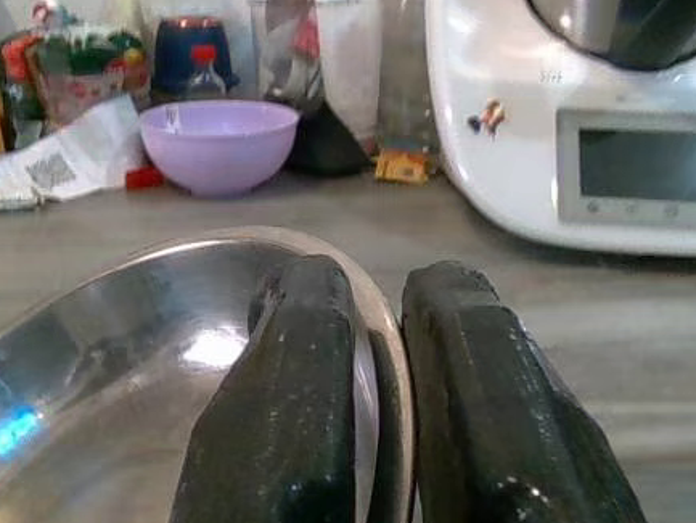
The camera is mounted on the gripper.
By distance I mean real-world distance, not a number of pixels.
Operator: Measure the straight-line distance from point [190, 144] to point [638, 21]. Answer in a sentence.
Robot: Going straight from point [190, 144] to point [638, 21] covers 32.5 centimetres.
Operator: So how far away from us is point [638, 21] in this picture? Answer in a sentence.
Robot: Point [638, 21] is at a depth of 43.7 centimetres.
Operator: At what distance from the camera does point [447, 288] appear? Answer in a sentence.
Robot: The distance between the lens and point [447, 288] is 8.8 centimetres.
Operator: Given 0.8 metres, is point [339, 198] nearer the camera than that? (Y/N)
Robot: Y
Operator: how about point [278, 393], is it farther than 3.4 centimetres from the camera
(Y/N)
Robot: Y
